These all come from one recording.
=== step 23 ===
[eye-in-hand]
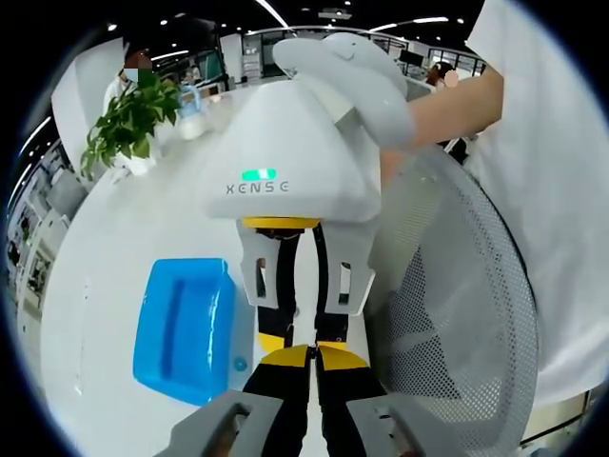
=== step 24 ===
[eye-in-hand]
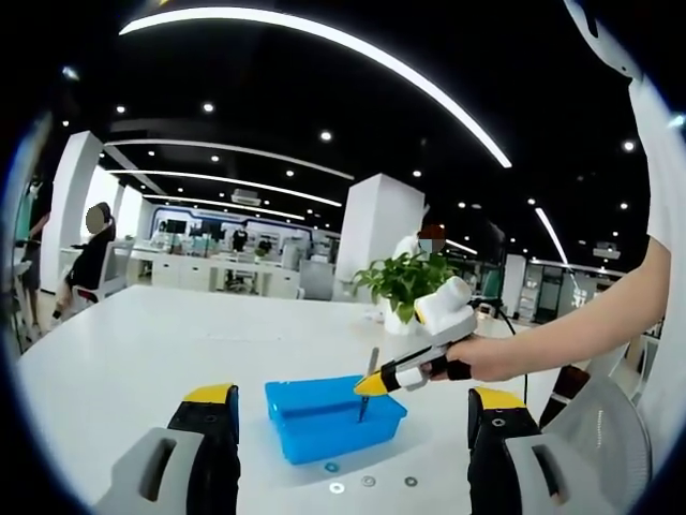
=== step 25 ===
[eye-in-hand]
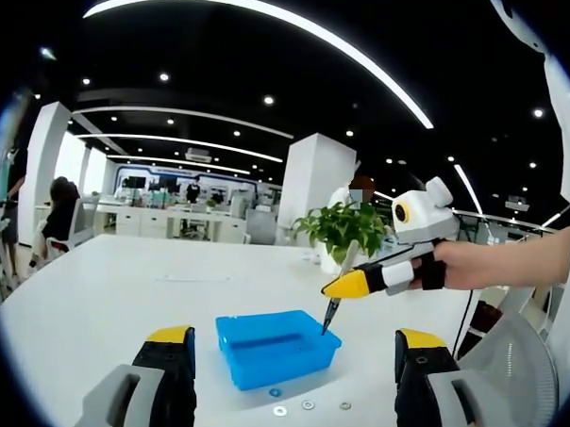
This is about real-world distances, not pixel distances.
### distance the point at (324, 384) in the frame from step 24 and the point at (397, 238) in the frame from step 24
3054 millimetres

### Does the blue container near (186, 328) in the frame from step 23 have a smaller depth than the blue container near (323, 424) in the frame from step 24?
Yes

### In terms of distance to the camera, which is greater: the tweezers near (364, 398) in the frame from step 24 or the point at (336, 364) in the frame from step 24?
The point at (336, 364) in the frame from step 24

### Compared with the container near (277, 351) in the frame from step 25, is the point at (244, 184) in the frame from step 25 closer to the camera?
No

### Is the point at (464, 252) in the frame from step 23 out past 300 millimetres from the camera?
No

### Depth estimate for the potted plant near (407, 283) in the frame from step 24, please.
733 millimetres

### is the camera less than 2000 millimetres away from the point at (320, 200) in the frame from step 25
No

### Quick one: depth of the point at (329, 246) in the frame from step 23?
115 millimetres

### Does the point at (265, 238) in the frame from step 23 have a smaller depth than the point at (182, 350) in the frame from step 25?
No

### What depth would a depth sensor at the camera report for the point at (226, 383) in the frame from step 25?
186 millimetres

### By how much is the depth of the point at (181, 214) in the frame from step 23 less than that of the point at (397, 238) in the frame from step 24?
2876 millimetres

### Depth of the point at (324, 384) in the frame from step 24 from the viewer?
324 millimetres

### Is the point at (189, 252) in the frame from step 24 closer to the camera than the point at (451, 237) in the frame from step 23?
No

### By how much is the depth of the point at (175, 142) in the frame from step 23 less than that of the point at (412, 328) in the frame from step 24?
283 millimetres

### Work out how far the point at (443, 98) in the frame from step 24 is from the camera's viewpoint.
1259 millimetres

